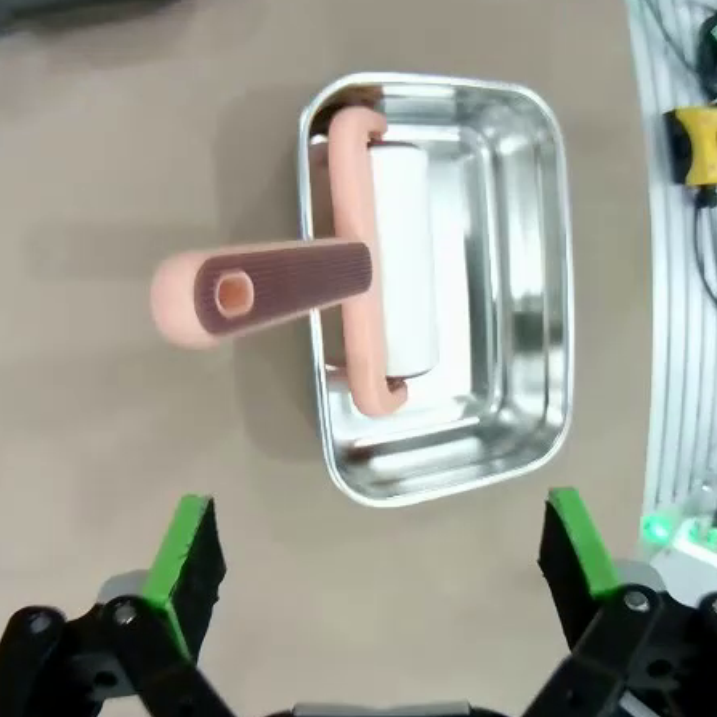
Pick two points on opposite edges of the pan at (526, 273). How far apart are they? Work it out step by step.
Actual span ≈ 18.7 cm
Edge pixels: (427, 75), (449, 495)
Span in the image = √((449 - 427)² + (495 - 75)²) = 421 px
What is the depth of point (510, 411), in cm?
31.3
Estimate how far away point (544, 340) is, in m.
0.289
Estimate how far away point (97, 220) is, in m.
0.247
